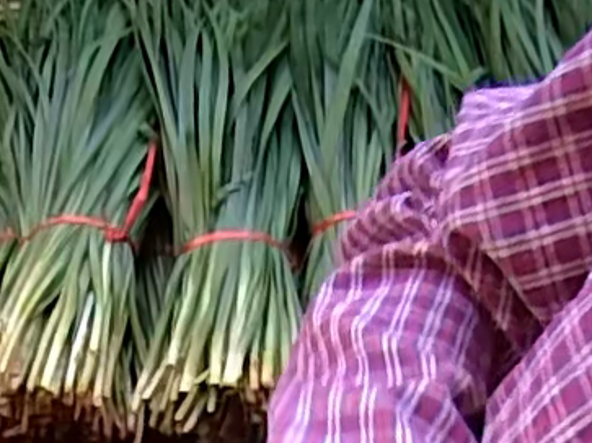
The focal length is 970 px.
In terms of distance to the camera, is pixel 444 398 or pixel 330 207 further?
pixel 330 207

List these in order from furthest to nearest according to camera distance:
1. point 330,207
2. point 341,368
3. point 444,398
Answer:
point 330,207
point 341,368
point 444,398

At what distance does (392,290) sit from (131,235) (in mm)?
432

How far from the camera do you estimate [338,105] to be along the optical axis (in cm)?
77.4

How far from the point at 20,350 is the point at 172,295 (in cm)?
11.6

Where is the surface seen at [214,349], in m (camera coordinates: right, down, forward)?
(-0.055, 0.086, 0.648)

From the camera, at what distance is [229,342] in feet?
2.15

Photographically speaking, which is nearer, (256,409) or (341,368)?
(341,368)

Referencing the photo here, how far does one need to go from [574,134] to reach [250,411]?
424 millimetres

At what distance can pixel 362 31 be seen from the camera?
77.8 cm

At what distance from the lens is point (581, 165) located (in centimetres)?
28.3

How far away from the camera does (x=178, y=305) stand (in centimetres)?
69.8

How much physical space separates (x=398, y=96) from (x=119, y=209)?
9.76 inches

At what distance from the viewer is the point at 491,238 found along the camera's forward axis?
0.29 m

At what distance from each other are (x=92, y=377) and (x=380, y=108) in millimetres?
318

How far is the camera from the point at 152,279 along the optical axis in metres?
0.78

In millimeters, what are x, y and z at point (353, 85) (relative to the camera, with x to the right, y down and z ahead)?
(46, -109, 781)

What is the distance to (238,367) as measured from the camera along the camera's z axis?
0.64 metres

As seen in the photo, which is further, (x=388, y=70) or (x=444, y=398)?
(x=388, y=70)

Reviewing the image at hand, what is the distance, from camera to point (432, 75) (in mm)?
805

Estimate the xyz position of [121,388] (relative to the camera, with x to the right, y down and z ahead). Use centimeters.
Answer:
(-13.0, 12.5, 71.7)

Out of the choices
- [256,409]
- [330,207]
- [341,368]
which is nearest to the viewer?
[341,368]

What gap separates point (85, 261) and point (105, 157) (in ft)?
0.33
